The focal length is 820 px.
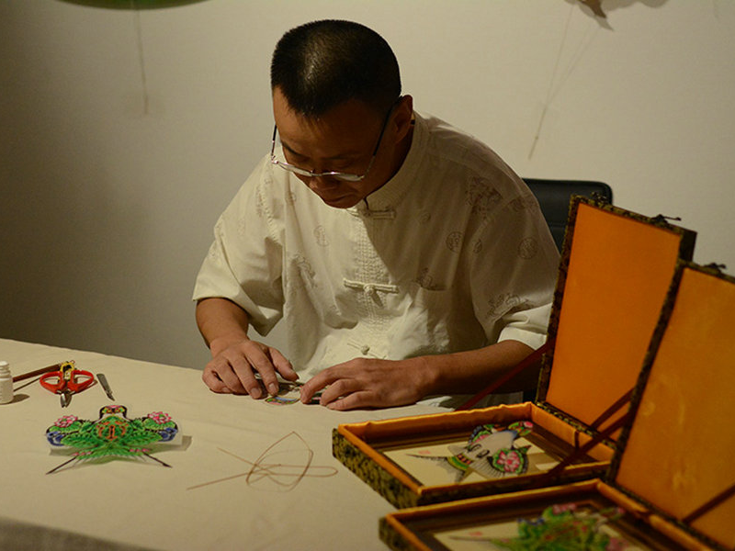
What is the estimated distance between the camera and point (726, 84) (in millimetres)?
2276

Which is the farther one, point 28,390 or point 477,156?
point 477,156

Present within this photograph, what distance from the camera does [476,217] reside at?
1.71 m

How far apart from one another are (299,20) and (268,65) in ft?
0.60

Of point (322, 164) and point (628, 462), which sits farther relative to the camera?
point (322, 164)

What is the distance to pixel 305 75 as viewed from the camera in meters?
1.39

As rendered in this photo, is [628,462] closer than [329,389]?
Yes

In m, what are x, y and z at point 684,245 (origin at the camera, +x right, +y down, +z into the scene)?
(0.38, -0.04, 0.98)

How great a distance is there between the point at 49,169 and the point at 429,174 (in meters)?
1.99

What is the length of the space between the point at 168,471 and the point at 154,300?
6.90 feet

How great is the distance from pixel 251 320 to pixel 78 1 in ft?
5.52

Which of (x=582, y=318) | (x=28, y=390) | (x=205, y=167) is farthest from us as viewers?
(x=205, y=167)

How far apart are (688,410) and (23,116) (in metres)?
2.87

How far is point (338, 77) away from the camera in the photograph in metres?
1.39

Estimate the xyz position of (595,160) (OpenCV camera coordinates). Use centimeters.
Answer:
(68, -35, 245)

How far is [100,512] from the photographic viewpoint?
1.01 metres

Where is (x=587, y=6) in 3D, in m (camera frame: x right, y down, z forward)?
(0.63, -0.77, 2.36)

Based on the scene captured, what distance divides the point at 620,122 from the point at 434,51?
2.01ft

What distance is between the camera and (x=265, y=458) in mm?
1169

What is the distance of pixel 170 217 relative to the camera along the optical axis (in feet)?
9.98

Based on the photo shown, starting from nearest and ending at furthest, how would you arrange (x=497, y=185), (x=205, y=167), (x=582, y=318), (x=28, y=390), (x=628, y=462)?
(x=628, y=462)
(x=582, y=318)
(x=28, y=390)
(x=497, y=185)
(x=205, y=167)

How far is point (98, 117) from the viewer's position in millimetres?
3050

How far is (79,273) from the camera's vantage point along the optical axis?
10.6 ft
